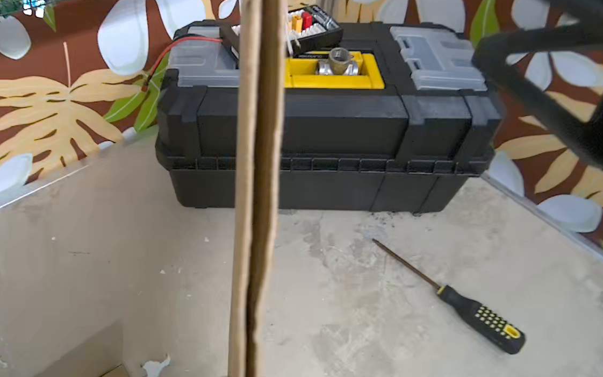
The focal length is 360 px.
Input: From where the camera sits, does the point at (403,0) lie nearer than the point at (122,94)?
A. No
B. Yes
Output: A.
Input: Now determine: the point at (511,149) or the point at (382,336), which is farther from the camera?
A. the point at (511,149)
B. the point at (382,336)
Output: A.
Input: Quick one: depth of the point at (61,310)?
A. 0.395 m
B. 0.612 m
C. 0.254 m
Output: A.
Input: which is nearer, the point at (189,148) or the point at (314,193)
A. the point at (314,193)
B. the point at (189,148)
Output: B.
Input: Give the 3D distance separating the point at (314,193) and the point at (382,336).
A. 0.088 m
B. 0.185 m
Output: B.
